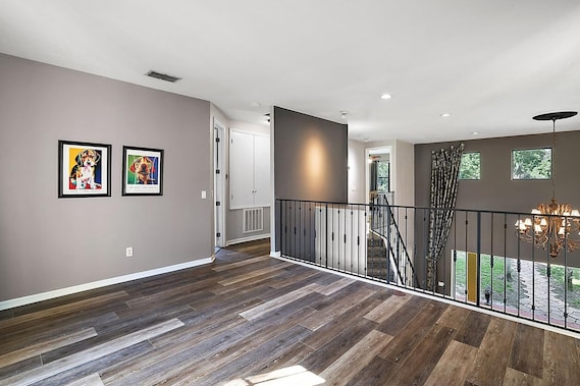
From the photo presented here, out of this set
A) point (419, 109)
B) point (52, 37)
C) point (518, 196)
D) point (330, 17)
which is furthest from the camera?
point (518, 196)

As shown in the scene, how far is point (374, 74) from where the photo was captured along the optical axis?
10.8 ft

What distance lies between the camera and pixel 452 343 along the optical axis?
2.21m

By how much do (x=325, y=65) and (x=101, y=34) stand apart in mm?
2130

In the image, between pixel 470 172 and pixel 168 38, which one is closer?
pixel 168 38

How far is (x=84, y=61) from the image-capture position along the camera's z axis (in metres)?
3.08

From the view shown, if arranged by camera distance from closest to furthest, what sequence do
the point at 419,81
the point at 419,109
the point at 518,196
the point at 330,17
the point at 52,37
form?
the point at 330,17 → the point at 52,37 → the point at 419,81 → the point at 419,109 → the point at 518,196

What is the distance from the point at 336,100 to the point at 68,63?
11.1 feet

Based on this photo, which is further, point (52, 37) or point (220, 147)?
point (220, 147)

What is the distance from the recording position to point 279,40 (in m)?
2.55

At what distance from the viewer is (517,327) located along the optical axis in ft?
7.92

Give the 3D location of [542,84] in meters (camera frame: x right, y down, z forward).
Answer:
(3.24, -1.40, 3.42)

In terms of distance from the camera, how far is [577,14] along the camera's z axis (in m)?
2.00

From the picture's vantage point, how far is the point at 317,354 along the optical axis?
2.12 metres

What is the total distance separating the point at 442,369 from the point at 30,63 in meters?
4.72

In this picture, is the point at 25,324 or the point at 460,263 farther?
the point at 460,263

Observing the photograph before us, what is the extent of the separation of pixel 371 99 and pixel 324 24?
2.22m

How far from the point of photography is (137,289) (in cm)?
345

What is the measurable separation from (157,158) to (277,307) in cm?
258

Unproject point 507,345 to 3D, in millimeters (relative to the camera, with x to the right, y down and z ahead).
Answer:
(1700, 1192, 2151)

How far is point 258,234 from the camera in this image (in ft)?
21.3

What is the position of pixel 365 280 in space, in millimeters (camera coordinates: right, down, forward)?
(986, 1132, 3639)

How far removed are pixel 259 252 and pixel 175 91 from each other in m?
2.98
